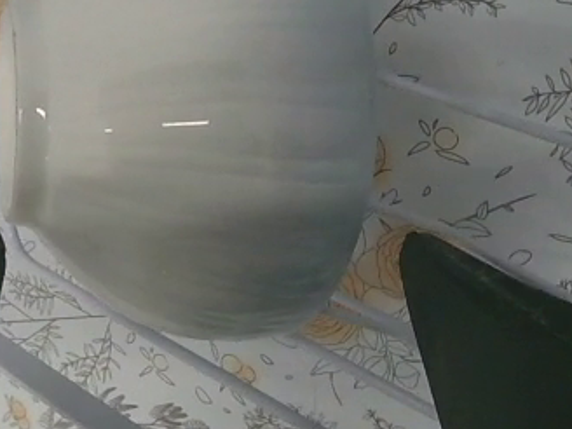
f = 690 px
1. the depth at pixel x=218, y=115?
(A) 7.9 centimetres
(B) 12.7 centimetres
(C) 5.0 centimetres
B
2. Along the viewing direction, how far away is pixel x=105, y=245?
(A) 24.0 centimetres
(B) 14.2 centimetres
B
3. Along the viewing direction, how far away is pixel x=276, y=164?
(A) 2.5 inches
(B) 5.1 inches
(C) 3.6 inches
B
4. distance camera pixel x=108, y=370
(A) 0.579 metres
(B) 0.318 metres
B
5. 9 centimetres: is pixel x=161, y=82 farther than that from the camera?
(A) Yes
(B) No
A
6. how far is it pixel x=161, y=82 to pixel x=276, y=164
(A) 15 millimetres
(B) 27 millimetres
B
